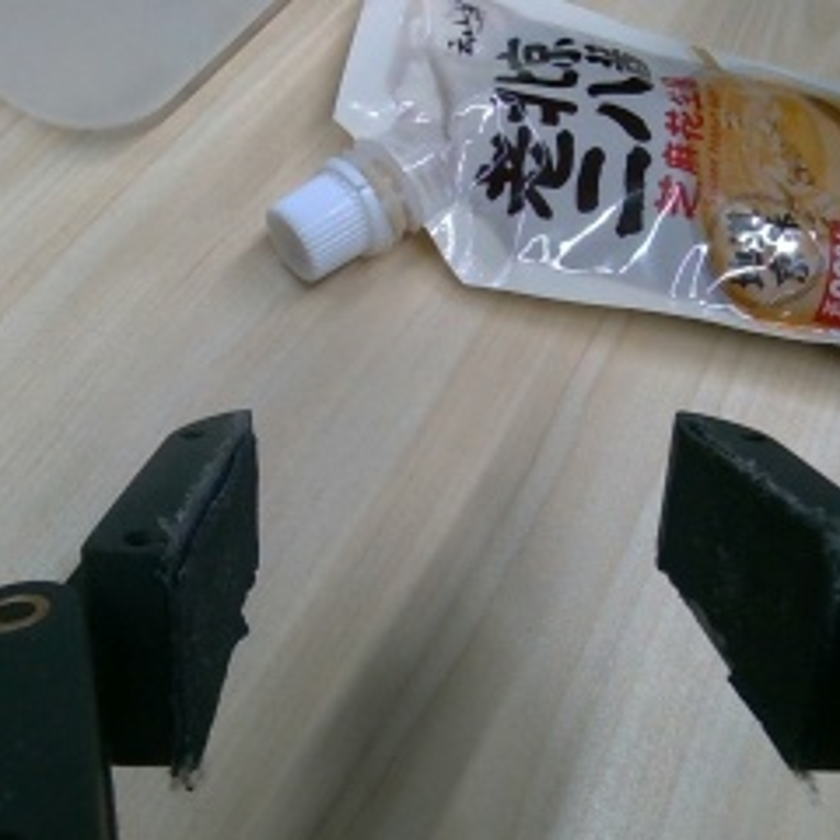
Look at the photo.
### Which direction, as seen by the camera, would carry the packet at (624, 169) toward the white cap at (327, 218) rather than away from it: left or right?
Left

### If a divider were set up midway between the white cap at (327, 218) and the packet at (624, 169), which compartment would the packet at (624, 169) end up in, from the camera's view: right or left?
Right

